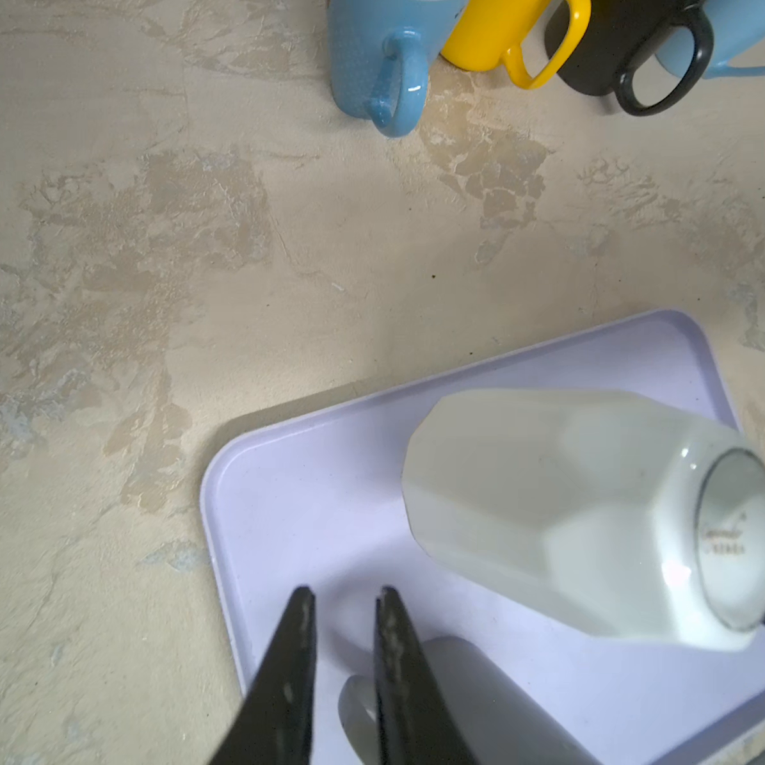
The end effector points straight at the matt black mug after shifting 197 millimetres to the right and 154 millimetres up.
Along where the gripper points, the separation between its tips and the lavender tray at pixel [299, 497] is 134 millimetres.
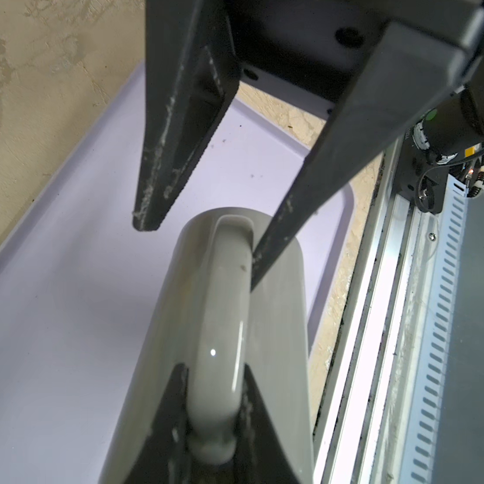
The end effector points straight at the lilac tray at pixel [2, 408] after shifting 151 millimetres to the left and 118 millimetres down.
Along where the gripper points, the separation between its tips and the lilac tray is 63 millimetres.
